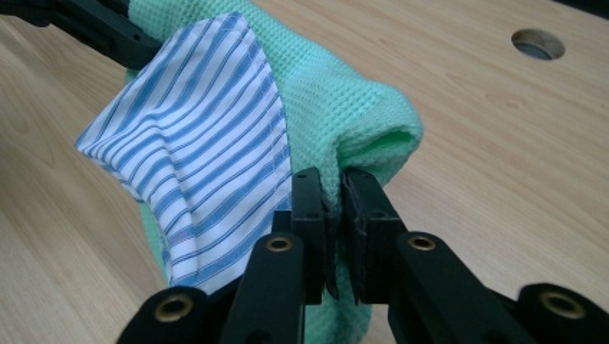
direct distance the mint-green waffle cloth located at <345, 92>–the spot at pixel <389, 241> (meters) ... 0.051
farthest of the spot at pixel <23, 159> and the spot at pixel <338, 166> ... spot at pixel <23, 159>
nearer of the spot at pixel <389, 241> and the mint-green waffle cloth located at <345, 92> ... spot at pixel <389, 241>
greater camera distance (the spot at pixel <374, 72>, the spot at pixel <516, 145>) ... spot at pixel <374, 72>
the spot at pixel <178, 95> depth (meters) ... 0.138
the spot at pixel <89, 76> observed depth (meters) ... 0.293
